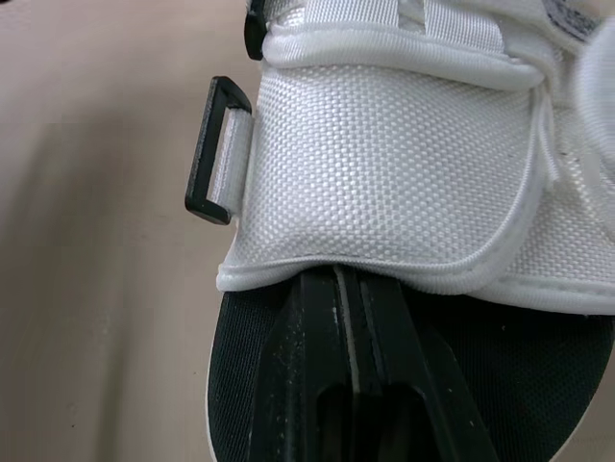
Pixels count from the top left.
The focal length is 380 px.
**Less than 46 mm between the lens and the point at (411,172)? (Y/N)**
N

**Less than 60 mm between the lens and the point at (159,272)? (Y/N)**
N

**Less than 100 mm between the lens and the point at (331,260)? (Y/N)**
Y

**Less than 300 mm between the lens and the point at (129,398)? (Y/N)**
Y

